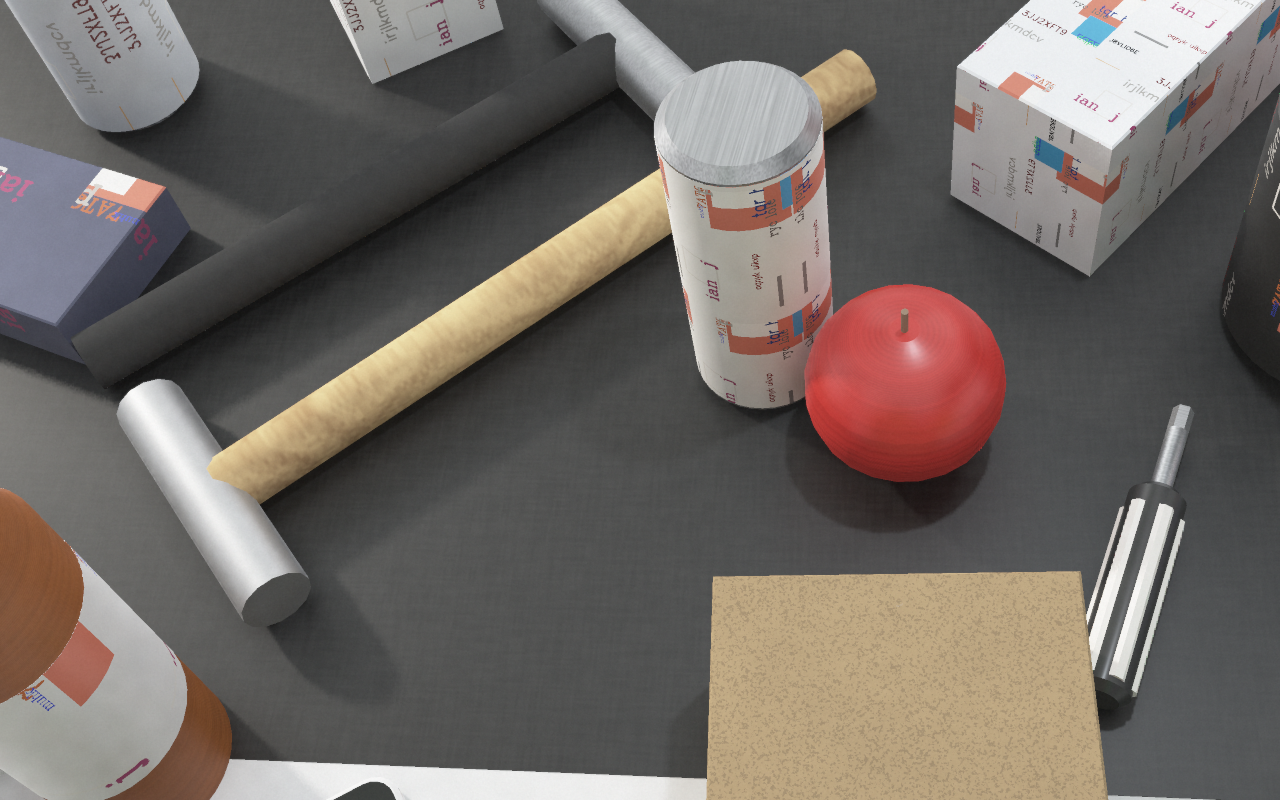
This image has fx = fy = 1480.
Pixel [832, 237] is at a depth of 0.602 metres.
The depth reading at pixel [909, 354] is 0.490 metres.
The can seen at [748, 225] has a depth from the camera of 0.468 metres.
